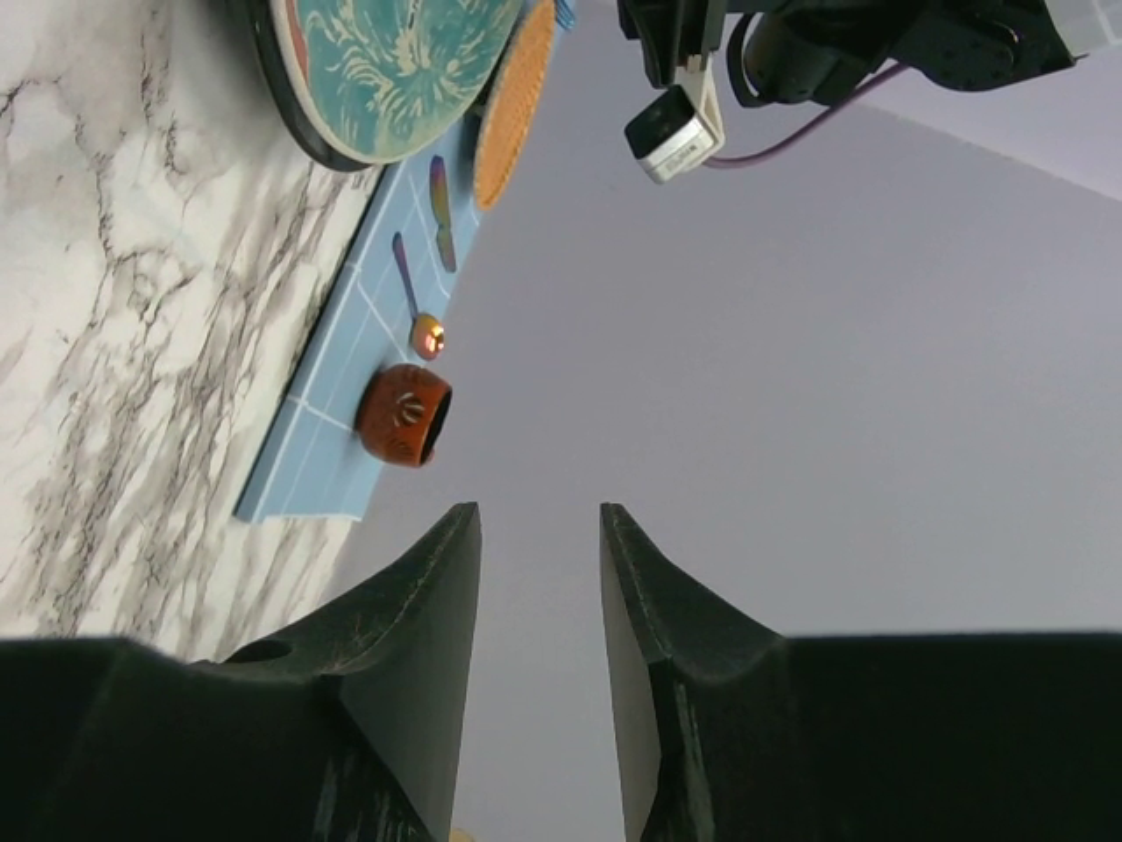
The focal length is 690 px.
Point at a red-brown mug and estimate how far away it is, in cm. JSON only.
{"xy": [404, 411], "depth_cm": 52.8}
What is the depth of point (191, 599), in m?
0.359
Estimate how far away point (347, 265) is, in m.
0.390
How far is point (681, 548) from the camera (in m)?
0.722
